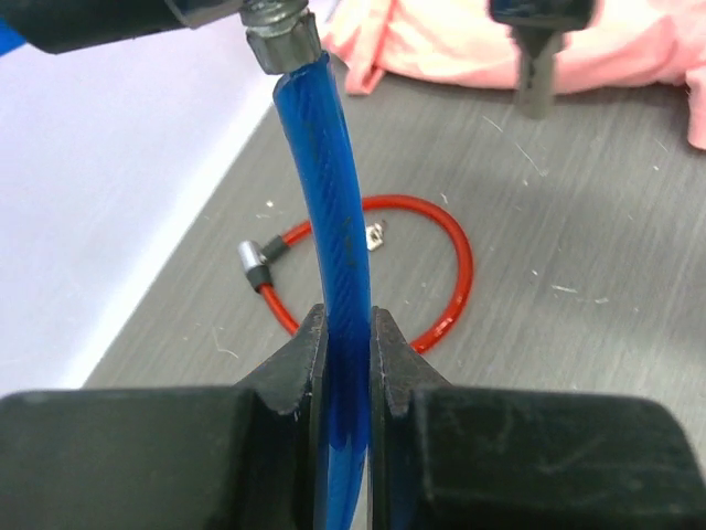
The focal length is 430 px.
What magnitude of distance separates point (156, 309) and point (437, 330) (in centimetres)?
34.6

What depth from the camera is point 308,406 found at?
72mm

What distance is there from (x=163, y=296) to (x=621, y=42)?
527 millimetres

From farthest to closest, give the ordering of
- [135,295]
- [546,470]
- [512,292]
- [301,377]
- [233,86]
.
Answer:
[233,86] > [135,295] > [512,292] > [301,377] > [546,470]

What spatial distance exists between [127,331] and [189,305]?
0.10 meters

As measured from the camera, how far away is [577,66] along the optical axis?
1.213 feet

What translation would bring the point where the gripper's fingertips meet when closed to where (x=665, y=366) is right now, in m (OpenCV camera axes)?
(0.207, 0.048, 0.130)

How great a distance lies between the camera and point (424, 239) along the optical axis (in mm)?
399

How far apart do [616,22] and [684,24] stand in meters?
0.07

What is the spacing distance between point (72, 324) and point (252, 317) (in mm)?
235

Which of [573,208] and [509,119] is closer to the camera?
[573,208]

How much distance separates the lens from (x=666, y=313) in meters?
0.29

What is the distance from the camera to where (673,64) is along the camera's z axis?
330 mm

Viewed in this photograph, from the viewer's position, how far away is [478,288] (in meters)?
0.36

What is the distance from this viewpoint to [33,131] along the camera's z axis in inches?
16.73

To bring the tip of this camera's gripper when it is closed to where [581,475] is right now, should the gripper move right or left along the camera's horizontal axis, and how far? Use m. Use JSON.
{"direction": "right", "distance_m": 0.019}

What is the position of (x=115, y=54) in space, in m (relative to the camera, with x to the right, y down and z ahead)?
(-0.256, -0.228, 0.460)

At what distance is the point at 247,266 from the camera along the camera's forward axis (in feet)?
1.47

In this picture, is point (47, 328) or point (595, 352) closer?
point (595, 352)

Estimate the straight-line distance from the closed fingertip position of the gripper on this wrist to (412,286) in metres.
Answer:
0.24

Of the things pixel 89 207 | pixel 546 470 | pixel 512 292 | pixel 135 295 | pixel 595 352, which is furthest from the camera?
pixel 135 295

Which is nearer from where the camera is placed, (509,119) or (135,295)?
(509,119)

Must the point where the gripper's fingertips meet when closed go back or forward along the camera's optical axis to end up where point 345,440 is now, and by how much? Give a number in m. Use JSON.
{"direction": "back", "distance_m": 0.035}

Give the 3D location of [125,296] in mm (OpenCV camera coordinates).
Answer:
(-287, 37, 541)

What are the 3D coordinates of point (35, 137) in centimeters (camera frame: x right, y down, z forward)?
(-31.7, -13.0, 42.8)

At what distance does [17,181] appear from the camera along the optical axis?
0.43 meters

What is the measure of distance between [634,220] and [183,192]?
0.50 meters
